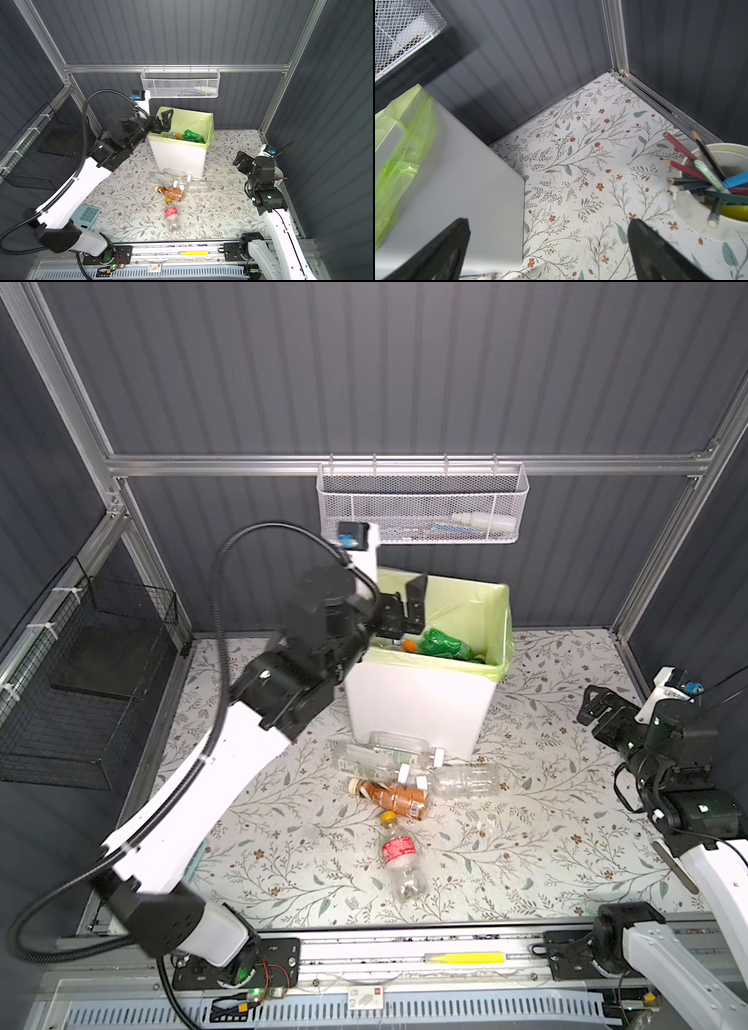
Q: Fingertips to the bin at <464, 168>: how far? Give it in metres. Roughly is fine. Leave out the unit.
A: 0.24
